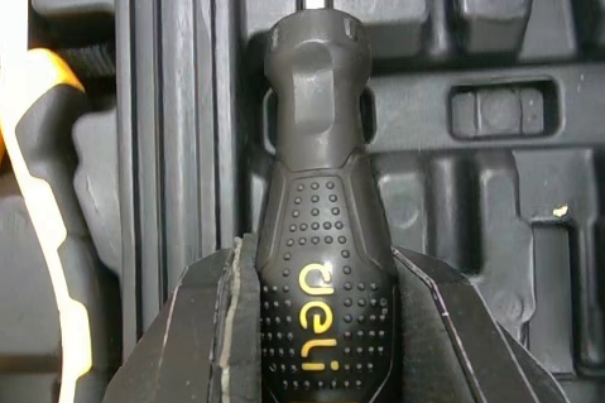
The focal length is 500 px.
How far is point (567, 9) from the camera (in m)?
0.109
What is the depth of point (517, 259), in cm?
10.4
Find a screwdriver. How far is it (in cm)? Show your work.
Pixel: (323, 259)
Edge pixels: (263, 219), (383, 213)
Apparent size = √((383 - 263)² + (219 - 213)²) = 120 px
Physical size ≈ 2.0 cm
Depth = focal length · physical size / apparent size = 500 · 2.0 / 120 = 8.3 cm
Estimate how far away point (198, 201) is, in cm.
10.4
